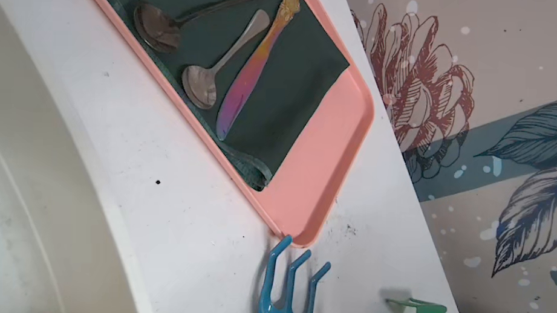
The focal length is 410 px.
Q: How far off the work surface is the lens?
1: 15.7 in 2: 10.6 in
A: 2
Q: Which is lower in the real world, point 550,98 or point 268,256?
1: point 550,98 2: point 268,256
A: 2
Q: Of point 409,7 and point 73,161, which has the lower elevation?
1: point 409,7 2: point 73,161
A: 1
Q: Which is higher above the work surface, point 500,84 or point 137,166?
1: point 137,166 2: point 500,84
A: 2
